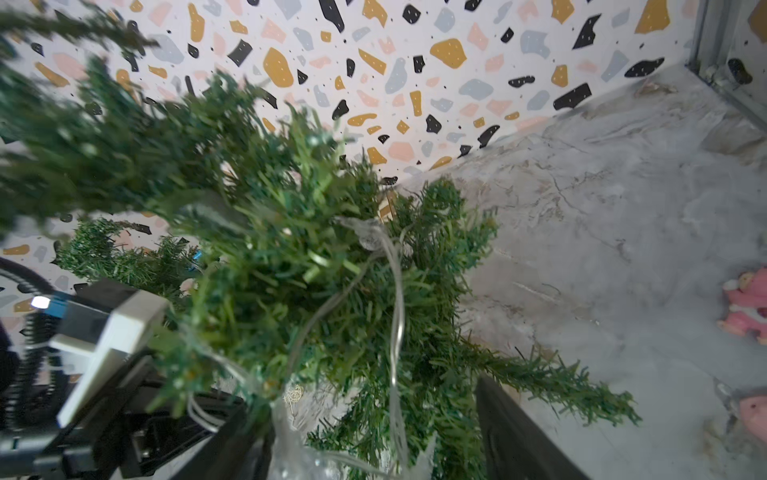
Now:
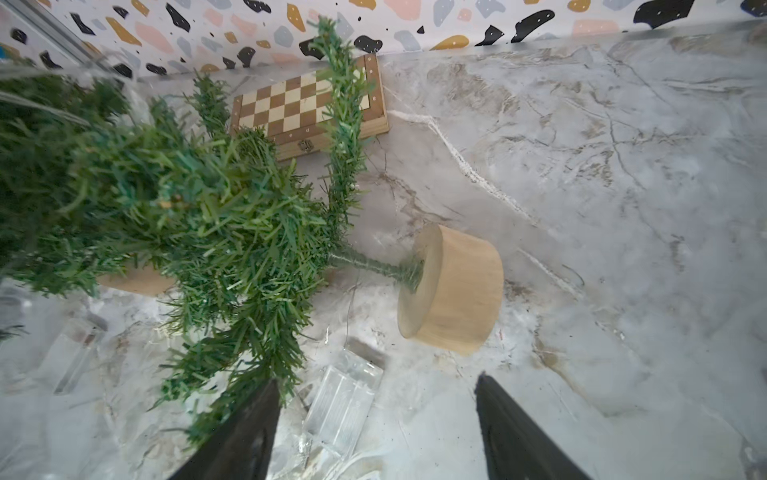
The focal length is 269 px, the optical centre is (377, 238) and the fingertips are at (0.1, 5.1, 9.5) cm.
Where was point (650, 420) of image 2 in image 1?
[633, 381]
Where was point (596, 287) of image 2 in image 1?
[569, 292]
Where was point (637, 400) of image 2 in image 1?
[619, 367]
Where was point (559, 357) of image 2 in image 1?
[554, 351]
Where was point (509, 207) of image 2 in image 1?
[496, 254]
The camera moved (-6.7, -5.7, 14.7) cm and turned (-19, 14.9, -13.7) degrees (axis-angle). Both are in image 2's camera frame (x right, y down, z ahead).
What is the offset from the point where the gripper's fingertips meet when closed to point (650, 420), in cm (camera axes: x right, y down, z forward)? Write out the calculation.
Same point in image 1: (633, 381)
Lens distortion: small
Without the rotation = (633, 381) rotated by (19, -14.9, 13.7) degrees = (485, 302)
Parallax in x = 485 - 650 = -165 px
Pixels from centre = 485 - 377 = 108 px
Depth = (focal length × move right - pixels from centre × move ahead) / parallax = (269 × (-6.7) - 108 × 14.7) / (-165) = (-1802.3 - 1587.6) / (-165) = -3389.9 / (-165) = 20.5 cm
Right of the camera ≈ 20.9 cm
Down from the camera ≈ 13.0 cm
From the fingertips = (right, down, depth) - fingertips = (20.9, 13.0, 20.5) - (0.1, 5.1, 9.5) = (20.8, 7.9, 11.0) cm
Between the fingers? no
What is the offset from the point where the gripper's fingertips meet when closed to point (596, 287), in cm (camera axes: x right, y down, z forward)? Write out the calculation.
Same point in image 1: (569, 292)
Lens distortion: small
Without the rotation = (569, 292) rotated by (19, -14.9, 13.7) degrees = (469, 231)
Parallax in x = 469 - 596 = -127 px
Pixels from centre = 469 - 377 = 92 px
Depth = (focal length × move right - pixels from centre × move ahead) / parallax = (269 × (-6.7) - 92 × 14.7) / (-127) = (-1802.3 - 1352.4) / (-127) = -3154.7 / (-127) = 24.8 cm
Right of the camera ≈ 20.3 cm
Down from the camera ≈ 4.2 cm
From the fingertips = (right, down, depth) - fingertips = (20.3, 4.2, 24.8) - (0.1, 5.1, 9.5) = (20.2, -0.9, 15.3) cm
Between the fingers? no
